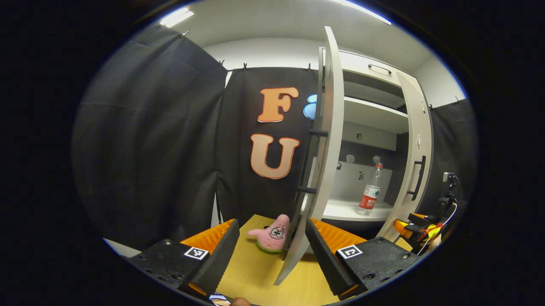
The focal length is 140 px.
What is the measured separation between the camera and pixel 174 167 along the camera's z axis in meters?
0.581

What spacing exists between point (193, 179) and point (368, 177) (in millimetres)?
992

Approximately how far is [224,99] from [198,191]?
0.787m

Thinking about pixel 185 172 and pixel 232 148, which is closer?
pixel 185 172

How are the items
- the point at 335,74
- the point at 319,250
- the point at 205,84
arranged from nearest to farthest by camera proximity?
1. the point at 319,250
2. the point at 335,74
3. the point at 205,84

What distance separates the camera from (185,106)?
61.1 centimetres

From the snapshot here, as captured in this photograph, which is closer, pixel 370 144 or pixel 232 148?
pixel 370 144

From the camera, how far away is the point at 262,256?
1.396ft

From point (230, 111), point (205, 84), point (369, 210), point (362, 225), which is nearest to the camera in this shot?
point (369, 210)

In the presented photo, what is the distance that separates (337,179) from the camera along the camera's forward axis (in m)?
0.623

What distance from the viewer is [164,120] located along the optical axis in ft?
1.615

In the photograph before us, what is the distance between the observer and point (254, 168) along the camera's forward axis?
35.23 inches

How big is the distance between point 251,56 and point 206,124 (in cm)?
95.0

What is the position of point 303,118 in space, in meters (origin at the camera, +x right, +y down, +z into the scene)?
(0.212, -0.274, 0.841)

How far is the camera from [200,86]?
690 mm

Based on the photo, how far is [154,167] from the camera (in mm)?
469

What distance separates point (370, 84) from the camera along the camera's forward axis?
403 millimetres

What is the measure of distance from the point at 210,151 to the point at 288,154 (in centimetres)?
50.2

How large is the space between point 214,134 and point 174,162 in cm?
36.4

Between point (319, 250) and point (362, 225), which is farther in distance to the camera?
point (362, 225)

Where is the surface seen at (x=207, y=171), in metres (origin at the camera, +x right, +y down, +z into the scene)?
(-0.411, 0.116, 0.805)

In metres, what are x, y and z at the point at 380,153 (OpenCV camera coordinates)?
(0.592, -0.015, 0.569)

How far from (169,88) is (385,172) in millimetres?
1261
